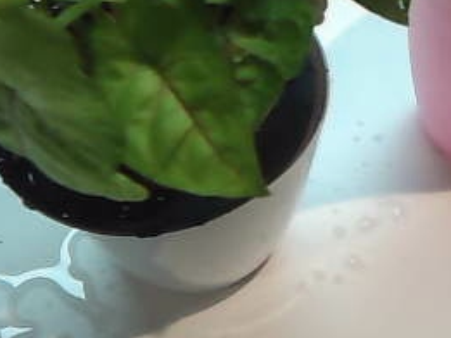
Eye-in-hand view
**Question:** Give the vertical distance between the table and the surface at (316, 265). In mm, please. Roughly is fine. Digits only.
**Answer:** 0

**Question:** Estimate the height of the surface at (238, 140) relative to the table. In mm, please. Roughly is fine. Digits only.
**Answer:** 212

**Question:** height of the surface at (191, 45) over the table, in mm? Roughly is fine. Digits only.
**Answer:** 219

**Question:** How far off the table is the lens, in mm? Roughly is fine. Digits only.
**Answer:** 391

